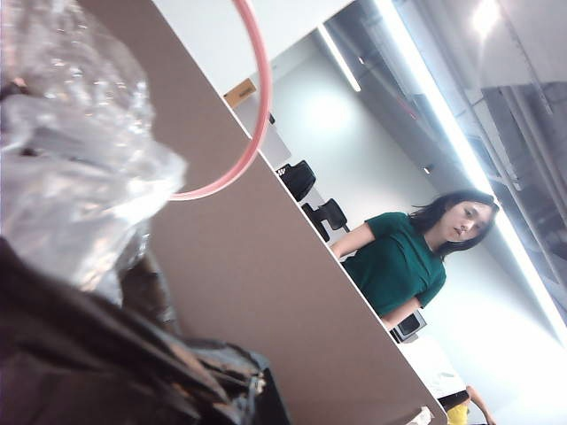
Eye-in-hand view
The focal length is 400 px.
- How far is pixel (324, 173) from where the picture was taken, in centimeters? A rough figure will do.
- 541 centimeters
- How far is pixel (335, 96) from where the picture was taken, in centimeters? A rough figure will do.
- 590 centimeters
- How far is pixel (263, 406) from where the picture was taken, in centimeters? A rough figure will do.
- 8 centimeters
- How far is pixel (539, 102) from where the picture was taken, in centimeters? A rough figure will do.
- 389 centimeters
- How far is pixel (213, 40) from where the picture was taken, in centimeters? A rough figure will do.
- 196 centimeters
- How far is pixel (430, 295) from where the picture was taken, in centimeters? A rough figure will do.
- 159 centimeters
